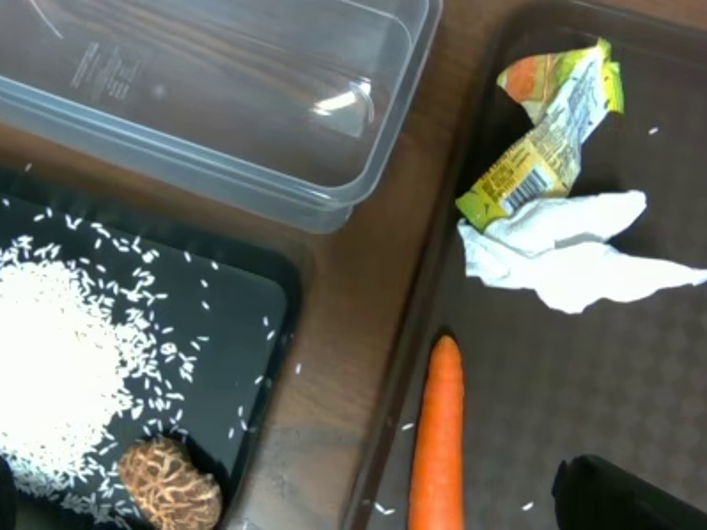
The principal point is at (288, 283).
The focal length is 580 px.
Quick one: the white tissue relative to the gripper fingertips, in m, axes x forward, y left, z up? (0.231, -0.143, 0.051)
